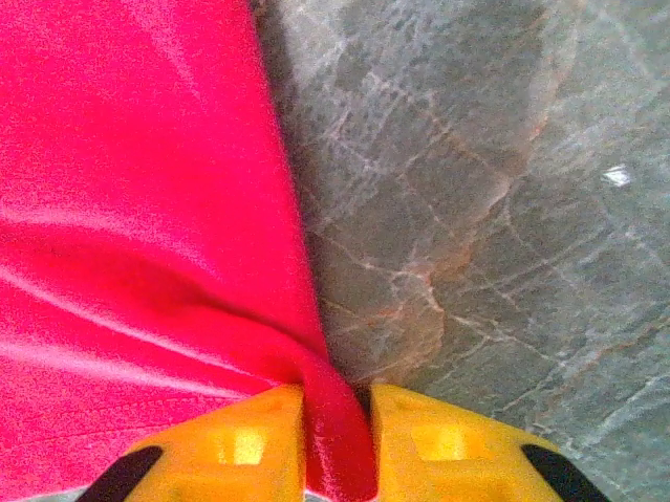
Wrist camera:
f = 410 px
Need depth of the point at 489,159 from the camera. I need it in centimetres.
Around 6.6 centimetres

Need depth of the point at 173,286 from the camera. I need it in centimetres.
Around 8.3 centimetres

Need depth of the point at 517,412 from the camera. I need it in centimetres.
Around 8.5 centimetres

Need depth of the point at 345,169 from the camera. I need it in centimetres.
Around 7.1 centimetres

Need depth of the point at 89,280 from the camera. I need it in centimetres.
Around 8.5 centimetres

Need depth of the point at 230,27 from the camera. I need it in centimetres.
Around 6.3 centimetres

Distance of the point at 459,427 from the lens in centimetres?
Around 7.0 centimetres

